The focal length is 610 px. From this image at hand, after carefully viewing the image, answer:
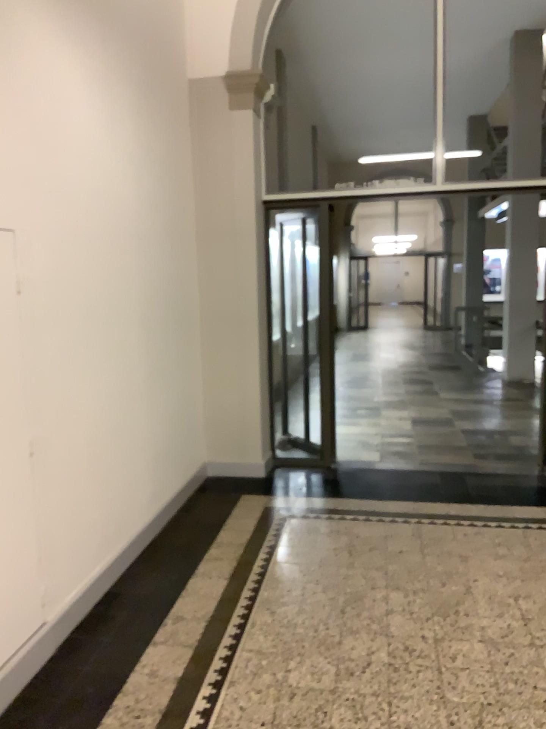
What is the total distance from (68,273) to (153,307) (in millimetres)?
1139

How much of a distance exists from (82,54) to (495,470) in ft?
12.7

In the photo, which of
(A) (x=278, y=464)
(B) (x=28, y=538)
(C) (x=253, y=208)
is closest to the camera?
(B) (x=28, y=538)

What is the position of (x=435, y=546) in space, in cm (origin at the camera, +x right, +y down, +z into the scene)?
(93, 108, 346)

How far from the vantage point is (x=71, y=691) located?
7.62 feet

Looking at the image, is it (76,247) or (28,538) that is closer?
(28,538)

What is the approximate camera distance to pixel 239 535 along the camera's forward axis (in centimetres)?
369

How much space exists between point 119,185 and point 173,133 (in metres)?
1.15

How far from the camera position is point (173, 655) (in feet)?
8.26

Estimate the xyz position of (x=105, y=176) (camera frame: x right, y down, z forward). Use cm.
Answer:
(-86, -93, 315)

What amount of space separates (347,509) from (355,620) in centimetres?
131

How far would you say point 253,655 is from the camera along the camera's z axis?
8.23 feet

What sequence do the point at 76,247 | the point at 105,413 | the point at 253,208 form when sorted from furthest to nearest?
1. the point at 253,208
2. the point at 105,413
3. the point at 76,247

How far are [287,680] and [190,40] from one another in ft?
13.7

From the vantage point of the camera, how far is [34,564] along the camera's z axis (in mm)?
2498

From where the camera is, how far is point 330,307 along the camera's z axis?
4879 millimetres

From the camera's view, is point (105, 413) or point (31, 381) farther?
point (105, 413)

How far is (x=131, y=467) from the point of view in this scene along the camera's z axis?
349 centimetres

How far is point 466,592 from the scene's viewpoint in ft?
9.71

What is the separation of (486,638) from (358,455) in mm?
2331

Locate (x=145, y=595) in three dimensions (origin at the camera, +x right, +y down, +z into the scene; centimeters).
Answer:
(-62, 117, 300)

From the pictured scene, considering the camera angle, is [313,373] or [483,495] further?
[313,373]

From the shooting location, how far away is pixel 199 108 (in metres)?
4.52
